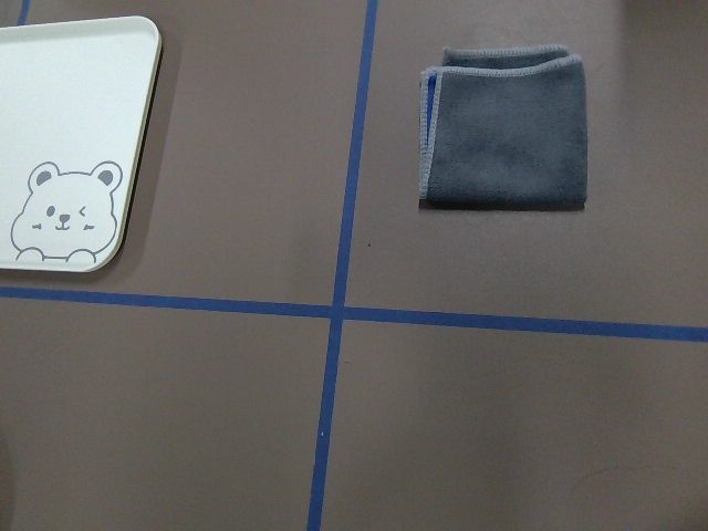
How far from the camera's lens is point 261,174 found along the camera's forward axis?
0.45m

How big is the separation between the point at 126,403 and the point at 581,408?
355mm

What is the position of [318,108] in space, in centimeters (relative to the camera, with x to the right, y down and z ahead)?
(-3.3, -13.9, 45.9)

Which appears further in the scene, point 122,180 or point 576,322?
point 122,180

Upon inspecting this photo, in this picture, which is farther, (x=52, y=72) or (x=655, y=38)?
(x=52, y=72)

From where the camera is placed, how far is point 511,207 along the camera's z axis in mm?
401

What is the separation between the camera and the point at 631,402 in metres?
0.35

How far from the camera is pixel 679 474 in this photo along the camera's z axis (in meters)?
0.34

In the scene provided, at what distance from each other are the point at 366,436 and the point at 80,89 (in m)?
0.44

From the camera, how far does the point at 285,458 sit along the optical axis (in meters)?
0.39

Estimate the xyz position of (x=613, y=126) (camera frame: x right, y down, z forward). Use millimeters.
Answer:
(202, -108, 401)

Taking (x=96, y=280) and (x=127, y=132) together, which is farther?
(x=127, y=132)

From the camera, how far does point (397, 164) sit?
43.0 cm

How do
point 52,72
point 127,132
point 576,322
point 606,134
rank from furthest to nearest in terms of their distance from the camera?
point 52,72, point 127,132, point 606,134, point 576,322

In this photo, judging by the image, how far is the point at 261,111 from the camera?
470 millimetres

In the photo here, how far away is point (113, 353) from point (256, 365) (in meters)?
0.13

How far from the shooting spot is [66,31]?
54.1cm

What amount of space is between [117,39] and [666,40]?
0.51 m

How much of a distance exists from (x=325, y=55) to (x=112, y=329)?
1.019 ft

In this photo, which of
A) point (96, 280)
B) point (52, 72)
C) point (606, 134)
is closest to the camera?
point (606, 134)

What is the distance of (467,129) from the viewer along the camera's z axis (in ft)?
1.35

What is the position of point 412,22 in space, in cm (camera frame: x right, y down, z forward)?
(5.1, -21.8, 46.1)

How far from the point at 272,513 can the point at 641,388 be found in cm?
27.9
